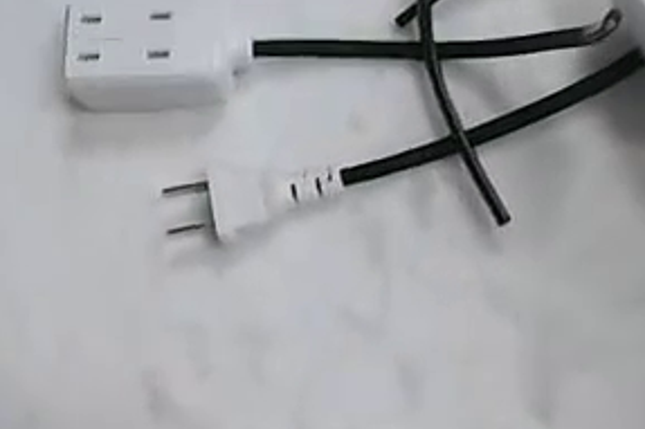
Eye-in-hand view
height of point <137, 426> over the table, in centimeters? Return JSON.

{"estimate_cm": 0.0}

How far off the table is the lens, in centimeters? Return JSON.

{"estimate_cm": 27.4}

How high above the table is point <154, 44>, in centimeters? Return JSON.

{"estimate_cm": 1.9}

